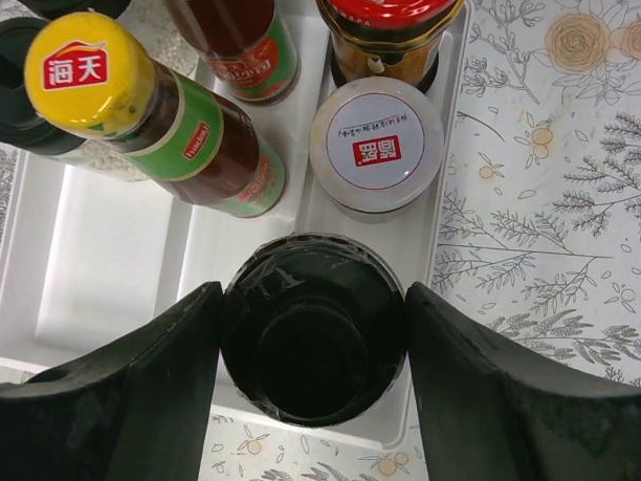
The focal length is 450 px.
3D distance between the white tray at (110, 247) and the white-lidded jar at (378, 132) (cm)	21.5
the white-lidded jar at (378, 132) measured width (cm)	6.1
